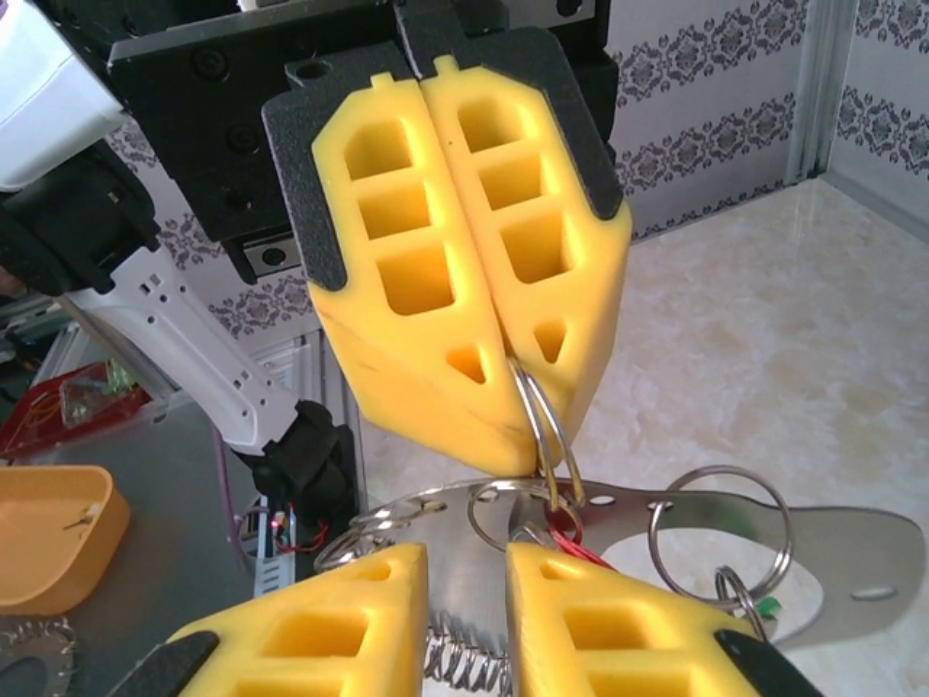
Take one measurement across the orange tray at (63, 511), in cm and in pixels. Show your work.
Physical size ≈ 17.1 cm
Opposite edges: (64, 466), (64, 612)
Size in the image = 612 - 466 = 146 px
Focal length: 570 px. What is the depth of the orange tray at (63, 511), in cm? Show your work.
Depth = focal length × physical size / size in the image = 570 × 17.1 / 146 = 66.8 cm
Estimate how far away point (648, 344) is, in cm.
66.9
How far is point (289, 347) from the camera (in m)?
0.846
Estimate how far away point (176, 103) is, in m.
0.106
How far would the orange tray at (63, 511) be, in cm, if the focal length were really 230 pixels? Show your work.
Depth = focal length × physical size / size in the image = 230 × 17.1 / 146 = 26.9 cm
